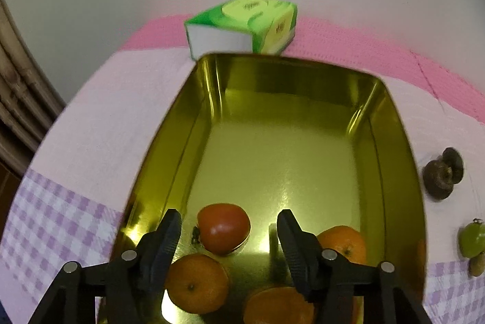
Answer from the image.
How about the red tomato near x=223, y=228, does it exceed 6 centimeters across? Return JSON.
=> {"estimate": false}
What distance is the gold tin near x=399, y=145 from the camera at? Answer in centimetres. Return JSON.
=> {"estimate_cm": 12.3}
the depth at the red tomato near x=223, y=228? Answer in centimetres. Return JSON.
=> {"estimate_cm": 11.9}
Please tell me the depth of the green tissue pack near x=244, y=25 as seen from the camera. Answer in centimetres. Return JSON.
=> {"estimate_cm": 18.3}
